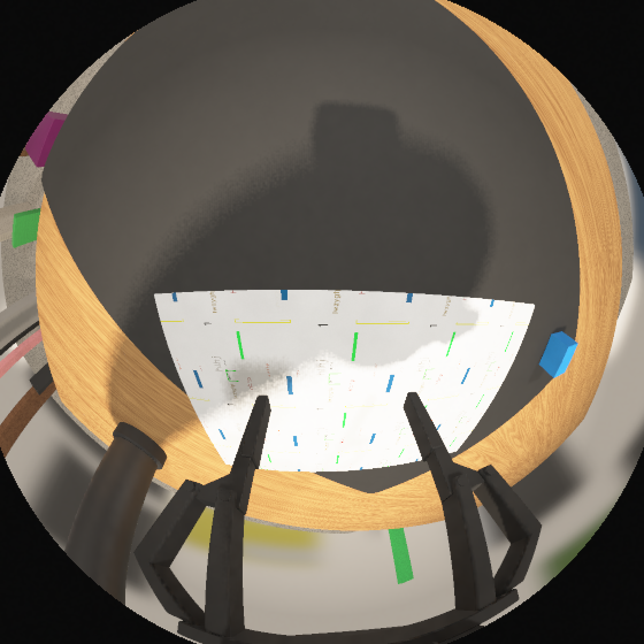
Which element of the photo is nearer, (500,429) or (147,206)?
(147,206)

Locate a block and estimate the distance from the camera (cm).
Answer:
(557,353), 12.8 cm

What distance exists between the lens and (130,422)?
180mm

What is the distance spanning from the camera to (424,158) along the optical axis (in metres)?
0.082

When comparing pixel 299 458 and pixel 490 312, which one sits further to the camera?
pixel 299 458

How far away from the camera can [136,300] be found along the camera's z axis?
0.111 metres

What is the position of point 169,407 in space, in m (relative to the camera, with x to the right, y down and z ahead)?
(-0.147, 0.083, 0.160)

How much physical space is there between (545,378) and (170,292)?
0.417 meters

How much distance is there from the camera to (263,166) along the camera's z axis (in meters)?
0.084

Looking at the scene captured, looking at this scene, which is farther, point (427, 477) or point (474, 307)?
point (427, 477)

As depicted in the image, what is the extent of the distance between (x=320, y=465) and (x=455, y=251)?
0.232 metres

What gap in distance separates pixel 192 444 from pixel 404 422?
229mm

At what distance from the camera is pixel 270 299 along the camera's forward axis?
0.115m

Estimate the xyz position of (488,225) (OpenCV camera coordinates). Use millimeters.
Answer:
(105, -60, 97)

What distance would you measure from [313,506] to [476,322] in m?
0.386

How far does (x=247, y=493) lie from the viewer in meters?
0.060

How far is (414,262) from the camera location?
10.9 centimetres

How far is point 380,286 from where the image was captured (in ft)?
0.376
